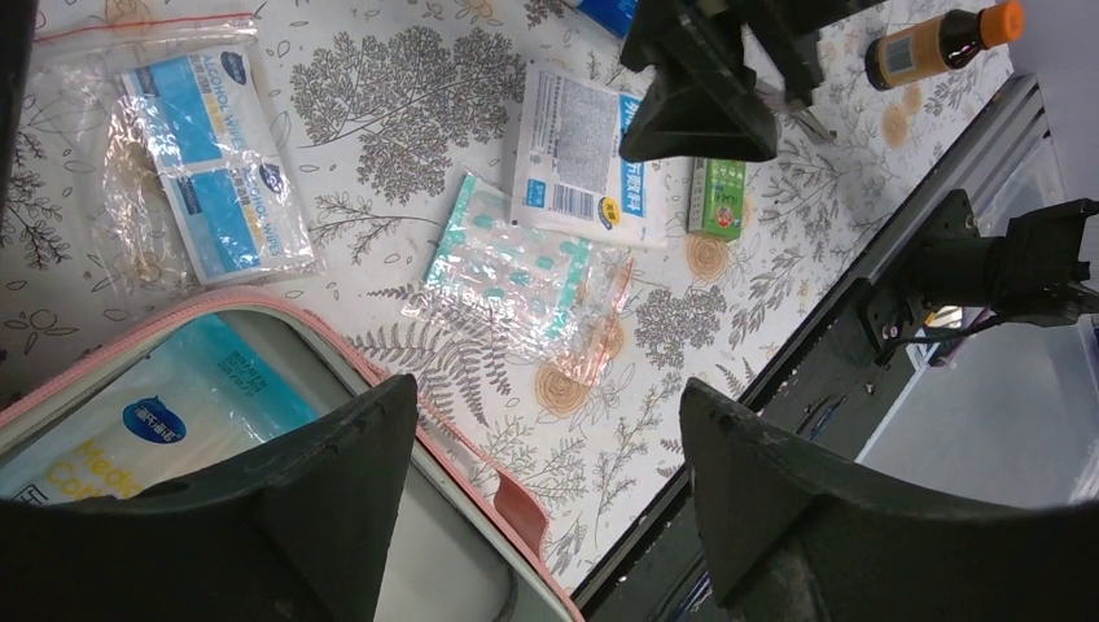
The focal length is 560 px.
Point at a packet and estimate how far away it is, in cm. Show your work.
Pixel: (582, 195)
Edges: (586, 238), (604, 87)
Span in the image = sqrt((604 - 586)^2 + (238 - 87)^2) = 152 px
Physical span ≈ 9.2 cm
Distance from the camera = focal length * physical span / span in the image = 560 * 9.2 / 152 = 33.9 cm
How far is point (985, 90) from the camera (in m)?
0.58
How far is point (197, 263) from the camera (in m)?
0.25
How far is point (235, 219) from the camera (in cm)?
25.2
